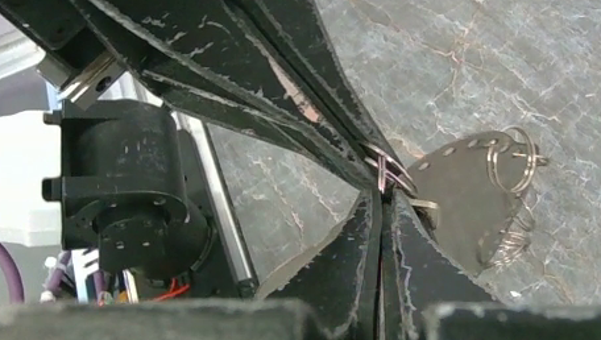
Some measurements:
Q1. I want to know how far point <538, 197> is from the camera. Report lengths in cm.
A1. 40cm

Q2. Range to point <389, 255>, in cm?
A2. 10cm

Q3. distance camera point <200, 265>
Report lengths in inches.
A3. 17in

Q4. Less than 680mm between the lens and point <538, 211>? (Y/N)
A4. Y

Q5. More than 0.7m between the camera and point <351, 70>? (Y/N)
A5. N

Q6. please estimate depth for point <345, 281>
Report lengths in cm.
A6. 9cm

